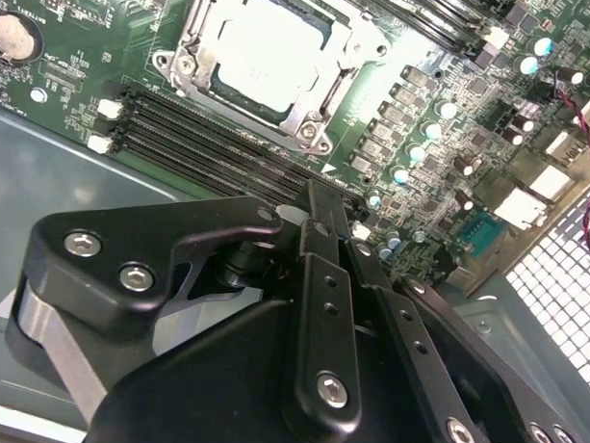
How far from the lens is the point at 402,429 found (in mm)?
69

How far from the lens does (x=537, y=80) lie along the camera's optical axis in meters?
0.20

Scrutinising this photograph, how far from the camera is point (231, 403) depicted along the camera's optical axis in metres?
0.06

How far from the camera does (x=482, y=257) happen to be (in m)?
0.23

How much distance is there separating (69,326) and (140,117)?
0.532 feet

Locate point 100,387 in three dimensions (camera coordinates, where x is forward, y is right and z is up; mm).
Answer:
(60, -31, -27)

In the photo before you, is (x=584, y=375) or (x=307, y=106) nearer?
(x=584, y=375)

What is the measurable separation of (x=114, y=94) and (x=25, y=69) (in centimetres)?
5.5

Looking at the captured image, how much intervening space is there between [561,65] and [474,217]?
0.09m

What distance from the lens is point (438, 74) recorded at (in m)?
0.20

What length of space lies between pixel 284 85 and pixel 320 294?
0.14 meters

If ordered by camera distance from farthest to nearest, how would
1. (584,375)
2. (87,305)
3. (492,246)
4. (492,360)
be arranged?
(492,246), (584,375), (492,360), (87,305)

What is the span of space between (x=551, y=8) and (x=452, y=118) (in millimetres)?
64

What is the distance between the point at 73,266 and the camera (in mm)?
65

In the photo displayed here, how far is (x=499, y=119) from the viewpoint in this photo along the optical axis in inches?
7.84

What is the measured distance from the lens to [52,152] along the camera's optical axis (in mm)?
208

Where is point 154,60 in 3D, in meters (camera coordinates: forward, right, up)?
(0.192, -0.071, 0.082)

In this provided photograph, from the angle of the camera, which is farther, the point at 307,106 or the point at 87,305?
the point at 307,106

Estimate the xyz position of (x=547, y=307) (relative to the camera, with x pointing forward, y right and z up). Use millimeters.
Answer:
(180, 120, -41)

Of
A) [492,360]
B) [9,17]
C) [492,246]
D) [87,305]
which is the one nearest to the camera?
[87,305]

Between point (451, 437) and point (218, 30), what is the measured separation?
183mm

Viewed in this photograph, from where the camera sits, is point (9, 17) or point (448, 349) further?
point (9, 17)

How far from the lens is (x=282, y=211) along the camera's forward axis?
0.432 ft
